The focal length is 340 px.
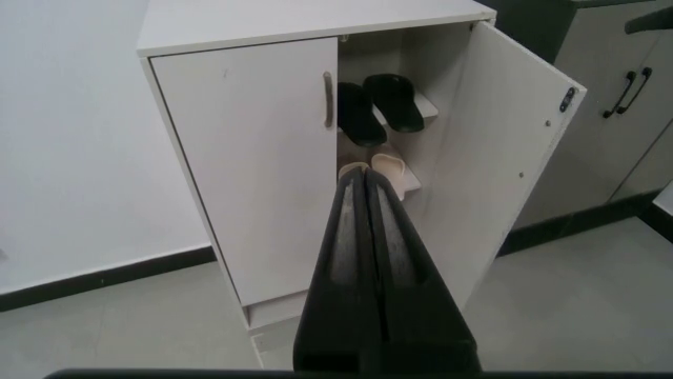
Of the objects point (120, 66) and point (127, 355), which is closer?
point (120, 66)

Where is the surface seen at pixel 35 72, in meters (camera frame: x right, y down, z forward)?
(-0.538, -0.217, 0.619)

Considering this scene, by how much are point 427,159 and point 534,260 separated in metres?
0.629

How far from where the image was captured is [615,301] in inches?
40.63

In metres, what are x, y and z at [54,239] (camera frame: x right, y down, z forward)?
(-0.703, 0.116, 0.861)

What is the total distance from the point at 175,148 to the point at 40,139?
42.9 centimetres

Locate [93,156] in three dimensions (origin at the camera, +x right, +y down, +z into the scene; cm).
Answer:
(-52.6, -8.0, 74.9)

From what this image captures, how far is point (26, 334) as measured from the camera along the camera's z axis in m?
0.914

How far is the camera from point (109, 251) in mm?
937

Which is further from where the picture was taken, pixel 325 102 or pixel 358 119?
pixel 358 119

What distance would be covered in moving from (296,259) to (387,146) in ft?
1.248

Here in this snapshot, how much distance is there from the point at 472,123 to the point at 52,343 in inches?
44.97

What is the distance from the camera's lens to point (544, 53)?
621mm

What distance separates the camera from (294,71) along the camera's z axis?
471mm

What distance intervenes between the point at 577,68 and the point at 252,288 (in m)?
0.793

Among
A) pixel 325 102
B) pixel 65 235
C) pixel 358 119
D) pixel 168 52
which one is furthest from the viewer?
pixel 65 235

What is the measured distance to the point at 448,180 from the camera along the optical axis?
727 mm

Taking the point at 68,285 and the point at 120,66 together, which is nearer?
the point at 120,66

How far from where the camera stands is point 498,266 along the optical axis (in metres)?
1.087

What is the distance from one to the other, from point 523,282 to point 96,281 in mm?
1259

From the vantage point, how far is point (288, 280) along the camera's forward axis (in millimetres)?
805

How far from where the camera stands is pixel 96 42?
0.617 meters

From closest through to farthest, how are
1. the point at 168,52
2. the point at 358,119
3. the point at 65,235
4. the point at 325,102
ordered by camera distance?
the point at 168,52 → the point at 325,102 → the point at 358,119 → the point at 65,235
